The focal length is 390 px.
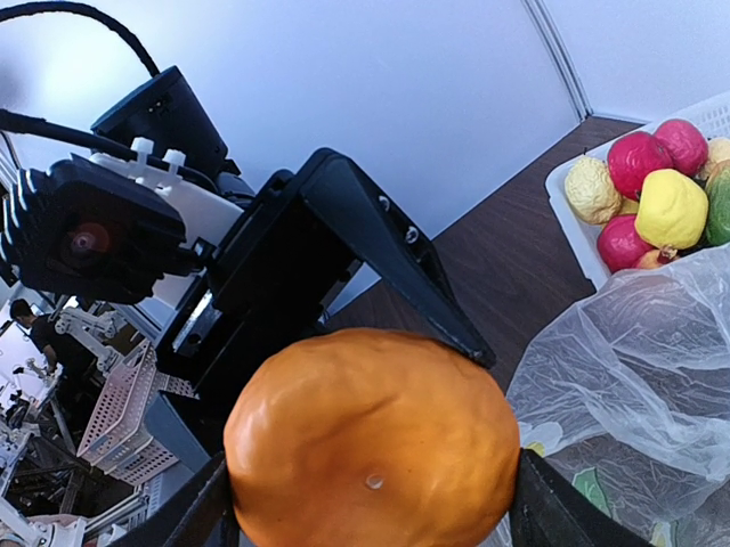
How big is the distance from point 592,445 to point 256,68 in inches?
25.72

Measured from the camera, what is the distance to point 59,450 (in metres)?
2.073

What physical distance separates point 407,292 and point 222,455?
0.066 metres

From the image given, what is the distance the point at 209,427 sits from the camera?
0.133 metres

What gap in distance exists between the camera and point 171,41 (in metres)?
0.498

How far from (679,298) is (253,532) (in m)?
0.163

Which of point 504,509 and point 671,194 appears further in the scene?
point 671,194

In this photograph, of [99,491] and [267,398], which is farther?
[99,491]

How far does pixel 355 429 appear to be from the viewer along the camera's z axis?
0.083 metres

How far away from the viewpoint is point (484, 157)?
0.730m

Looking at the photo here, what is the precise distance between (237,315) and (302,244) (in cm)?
3.7

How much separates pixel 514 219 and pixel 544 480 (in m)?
0.580

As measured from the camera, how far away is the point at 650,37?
43.5 centimetres

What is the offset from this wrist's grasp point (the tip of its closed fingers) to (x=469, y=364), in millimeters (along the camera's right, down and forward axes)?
(23, -31, 3)

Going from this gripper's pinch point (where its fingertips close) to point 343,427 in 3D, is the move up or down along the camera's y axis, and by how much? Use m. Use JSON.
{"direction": "up", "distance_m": 0.019}

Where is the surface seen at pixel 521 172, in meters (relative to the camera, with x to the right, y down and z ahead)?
(0.291, -0.190, 0.691)

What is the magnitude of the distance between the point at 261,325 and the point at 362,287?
0.574 meters

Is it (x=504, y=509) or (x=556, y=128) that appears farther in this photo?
(x=556, y=128)

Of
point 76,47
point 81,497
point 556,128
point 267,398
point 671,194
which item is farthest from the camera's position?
point 81,497

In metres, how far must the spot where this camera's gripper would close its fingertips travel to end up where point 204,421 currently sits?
0.080

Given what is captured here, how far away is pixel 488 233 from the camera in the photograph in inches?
24.22

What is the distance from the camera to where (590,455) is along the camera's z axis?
17.3 cm

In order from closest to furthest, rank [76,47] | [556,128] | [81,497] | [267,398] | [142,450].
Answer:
[267,398] → [76,47] → [142,450] → [556,128] → [81,497]

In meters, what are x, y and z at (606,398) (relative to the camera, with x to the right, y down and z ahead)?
(0.104, 0.056, 0.143)

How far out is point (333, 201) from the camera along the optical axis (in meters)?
0.120

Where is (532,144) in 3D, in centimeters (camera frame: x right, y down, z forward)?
(34.4, -27.1, 74.8)

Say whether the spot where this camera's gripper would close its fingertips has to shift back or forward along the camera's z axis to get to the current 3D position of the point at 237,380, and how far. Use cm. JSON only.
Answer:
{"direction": "forward", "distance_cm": 6.6}
